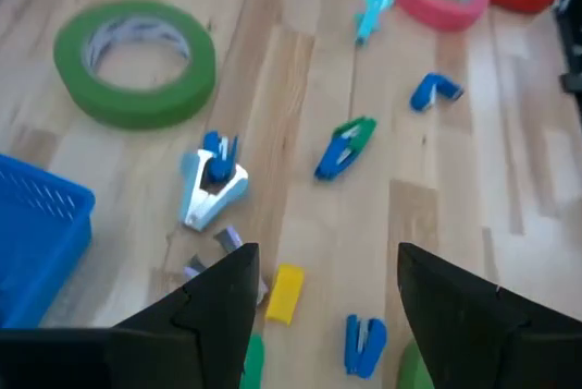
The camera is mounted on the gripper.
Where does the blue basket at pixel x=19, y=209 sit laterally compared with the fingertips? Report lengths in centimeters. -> Estimate: 19.6 cm to the left.
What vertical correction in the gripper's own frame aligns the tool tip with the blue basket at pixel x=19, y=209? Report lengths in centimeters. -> It's 3.2 cm down in the gripper's frame.
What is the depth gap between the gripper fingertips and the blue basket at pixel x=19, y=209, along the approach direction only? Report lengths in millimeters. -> Something like 117 mm.
